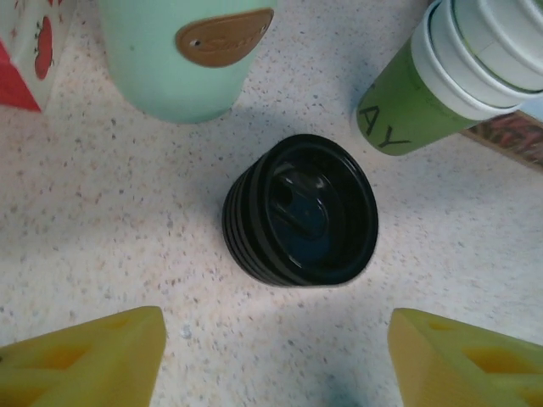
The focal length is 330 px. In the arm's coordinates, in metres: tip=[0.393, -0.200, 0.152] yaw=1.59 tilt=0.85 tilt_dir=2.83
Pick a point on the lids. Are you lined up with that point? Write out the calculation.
Lids: pixel (301, 209)
Where the gripper would land, going straight down: (203, 317)
Error right in the image ~ 0.048 m
Error up in the image ~ 0.064 m
Image right, in the arm's axes = (cos(yaw), sin(yaw)) = (cos(1.59), sin(1.59)) = (-0.019, 1.000)
Image up, in the arm's axes = (-sin(yaw), cos(yaw)) = (-1.000, -0.019)
Move = error right * image right + error up * image up = 0.048 * (-0.019, 1.000) + 0.064 * (-1.000, -0.019) = (-0.065, 0.047) m
Target = tip + move = (0.393, -0.200) + (-0.065, 0.047) = (0.328, -0.153) m
Distance to move = sqrt((-0.065)**2 + 0.047**2) = 0.080 m
Lined up (within 0.02 m)? 0.080 >= 0.02, so no
